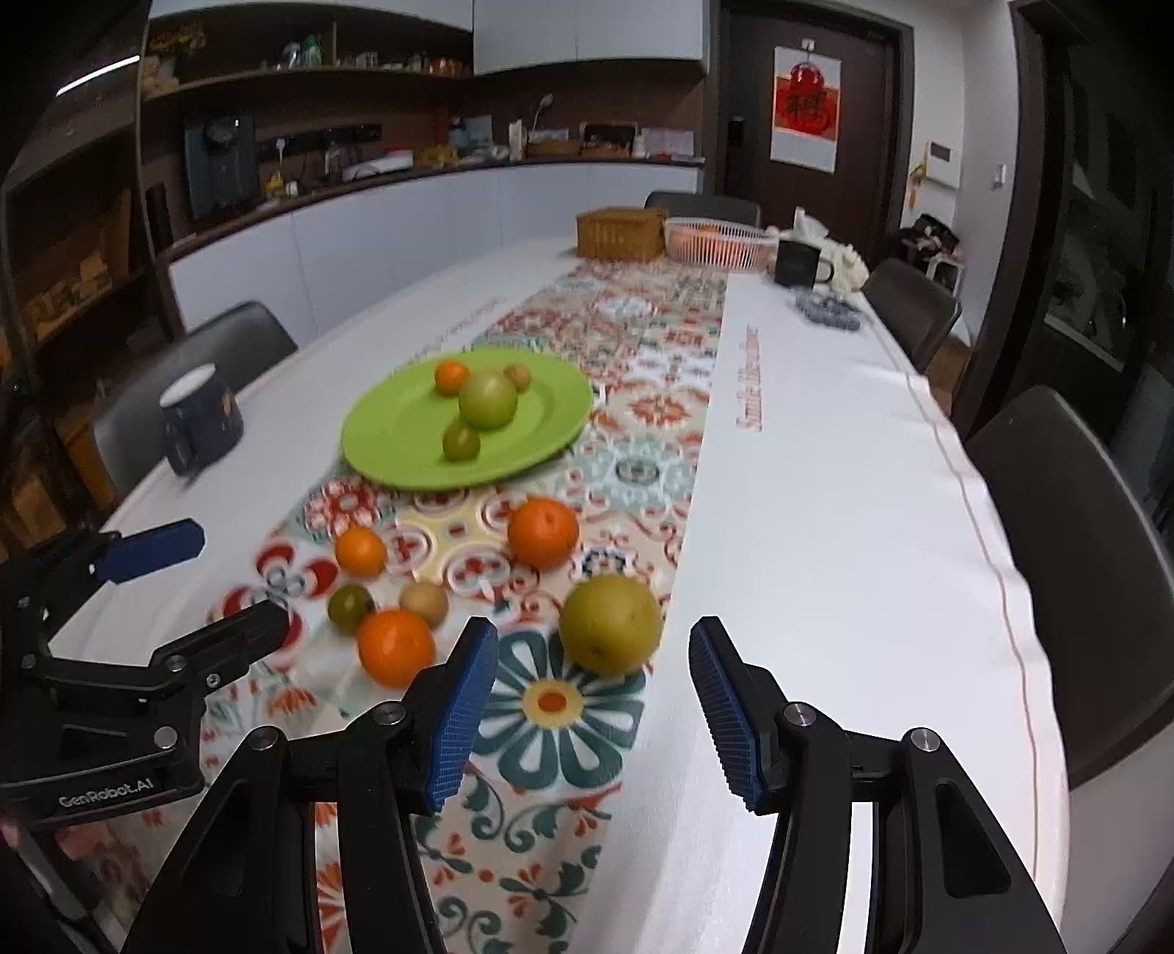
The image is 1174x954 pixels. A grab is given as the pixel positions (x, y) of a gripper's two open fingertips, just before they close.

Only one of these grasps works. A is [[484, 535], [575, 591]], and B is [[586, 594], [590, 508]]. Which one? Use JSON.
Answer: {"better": "A", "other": "slips"}

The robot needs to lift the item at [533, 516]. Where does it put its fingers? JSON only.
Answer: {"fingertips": [[492, 554], [596, 542]]}

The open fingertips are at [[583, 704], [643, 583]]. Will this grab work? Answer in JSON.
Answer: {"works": true}

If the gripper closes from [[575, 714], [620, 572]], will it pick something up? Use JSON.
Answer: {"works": true}

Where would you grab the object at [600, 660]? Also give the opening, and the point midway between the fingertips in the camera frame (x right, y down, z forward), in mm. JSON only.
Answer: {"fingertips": [[525, 619], [695, 657]], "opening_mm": 85, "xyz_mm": [7, 64, 210]}

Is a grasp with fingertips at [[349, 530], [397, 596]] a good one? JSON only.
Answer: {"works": true}

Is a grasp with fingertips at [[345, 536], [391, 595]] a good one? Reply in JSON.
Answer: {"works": true}

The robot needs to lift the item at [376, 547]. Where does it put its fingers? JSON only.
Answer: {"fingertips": [[331, 584], [401, 544]]}

